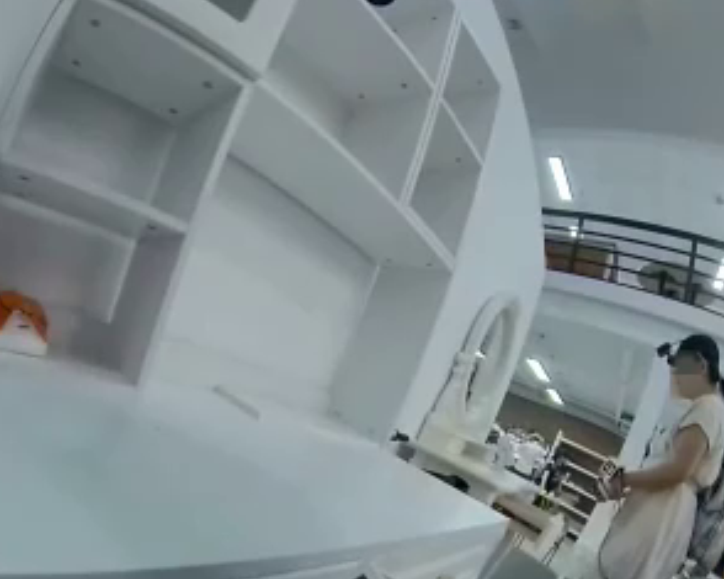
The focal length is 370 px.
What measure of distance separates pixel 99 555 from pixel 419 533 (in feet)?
1.14

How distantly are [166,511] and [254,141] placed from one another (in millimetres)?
670

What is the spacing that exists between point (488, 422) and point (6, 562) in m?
2.29

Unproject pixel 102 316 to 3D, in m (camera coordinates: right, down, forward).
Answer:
(-0.444, 0.020, 0.556)

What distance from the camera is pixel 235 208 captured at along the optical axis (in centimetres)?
78.4

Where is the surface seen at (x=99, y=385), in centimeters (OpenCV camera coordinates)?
(-32.8, 10.5, 38.4)

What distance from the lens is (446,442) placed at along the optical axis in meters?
1.50

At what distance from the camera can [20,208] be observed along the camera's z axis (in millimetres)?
446

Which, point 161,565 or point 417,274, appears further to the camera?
point 417,274

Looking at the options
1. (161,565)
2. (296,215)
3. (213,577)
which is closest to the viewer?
(161,565)

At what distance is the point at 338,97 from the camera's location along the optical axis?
96.7 centimetres

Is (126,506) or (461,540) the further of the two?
(461,540)

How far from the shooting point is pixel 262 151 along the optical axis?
2.393 feet

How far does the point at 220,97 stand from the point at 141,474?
0.55m

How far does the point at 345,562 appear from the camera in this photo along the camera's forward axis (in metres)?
0.25

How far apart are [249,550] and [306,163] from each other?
0.69m

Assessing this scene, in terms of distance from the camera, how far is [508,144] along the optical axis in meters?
1.75

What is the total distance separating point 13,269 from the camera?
43.6cm

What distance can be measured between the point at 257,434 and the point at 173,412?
0.13 metres

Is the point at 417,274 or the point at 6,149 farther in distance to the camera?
the point at 417,274

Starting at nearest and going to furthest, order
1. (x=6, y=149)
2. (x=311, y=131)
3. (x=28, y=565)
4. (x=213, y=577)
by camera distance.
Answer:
(x=28, y=565)
(x=213, y=577)
(x=6, y=149)
(x=311, y=131)

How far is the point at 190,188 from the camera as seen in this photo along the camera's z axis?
1.696 feet

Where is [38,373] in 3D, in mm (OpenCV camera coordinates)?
(-368, 72, 319)
